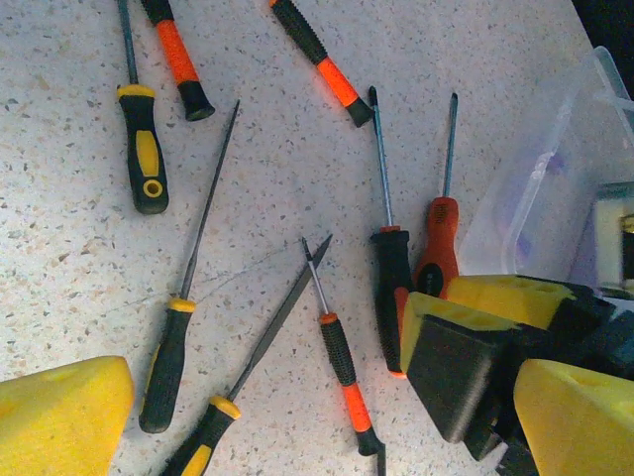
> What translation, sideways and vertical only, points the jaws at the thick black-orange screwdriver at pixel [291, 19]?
Left by 20 millimeters, up by 85 millimeters
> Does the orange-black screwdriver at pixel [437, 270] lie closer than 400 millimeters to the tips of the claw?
Yep
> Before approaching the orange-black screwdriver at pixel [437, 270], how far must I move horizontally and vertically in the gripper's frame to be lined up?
Right by 79 millimeters, down by 69 millimeters
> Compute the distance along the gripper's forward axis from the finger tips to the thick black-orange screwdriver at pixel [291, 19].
197 millimeters
